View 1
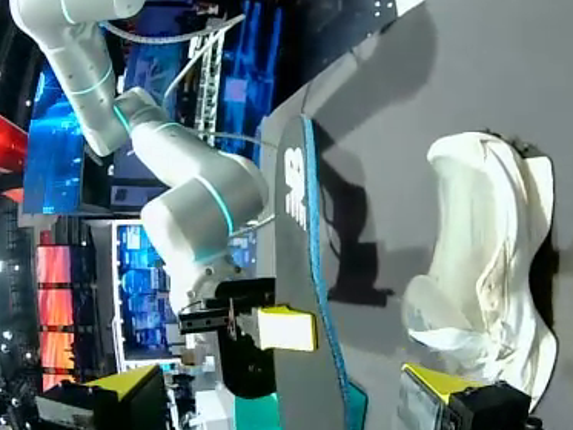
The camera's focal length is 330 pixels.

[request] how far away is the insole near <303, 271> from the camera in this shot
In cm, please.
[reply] 19 centimeters
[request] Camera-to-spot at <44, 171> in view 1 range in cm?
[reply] 190 centimeters
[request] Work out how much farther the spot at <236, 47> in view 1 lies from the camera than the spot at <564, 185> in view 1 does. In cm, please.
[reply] 227 centimeters
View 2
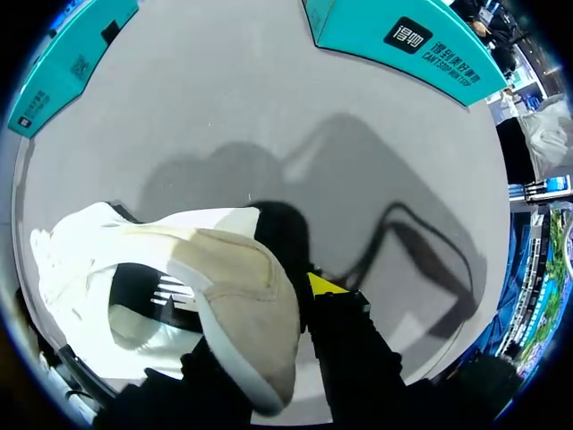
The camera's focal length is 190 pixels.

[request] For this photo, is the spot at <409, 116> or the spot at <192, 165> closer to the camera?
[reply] the spot at <192, 165>
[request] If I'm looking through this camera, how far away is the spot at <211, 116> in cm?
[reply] 16 centimeters
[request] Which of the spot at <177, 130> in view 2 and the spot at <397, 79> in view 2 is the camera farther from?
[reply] the spot at <397, 79> in view 2
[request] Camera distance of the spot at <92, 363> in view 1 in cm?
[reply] 467 centimeters
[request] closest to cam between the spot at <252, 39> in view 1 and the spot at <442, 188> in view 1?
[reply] the spot at <442, 188> in view 1
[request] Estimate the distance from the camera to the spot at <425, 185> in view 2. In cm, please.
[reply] 19 centimeters
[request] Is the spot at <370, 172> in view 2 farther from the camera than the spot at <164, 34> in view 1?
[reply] no
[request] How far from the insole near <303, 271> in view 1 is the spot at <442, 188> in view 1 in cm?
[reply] 16 centimeters
